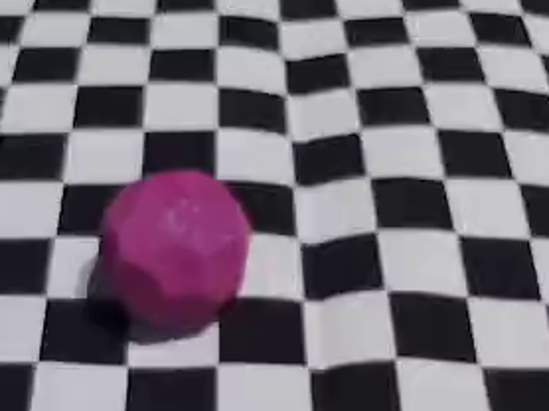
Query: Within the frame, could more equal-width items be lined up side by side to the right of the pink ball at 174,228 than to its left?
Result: yes
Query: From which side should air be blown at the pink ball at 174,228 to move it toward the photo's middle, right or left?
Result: left
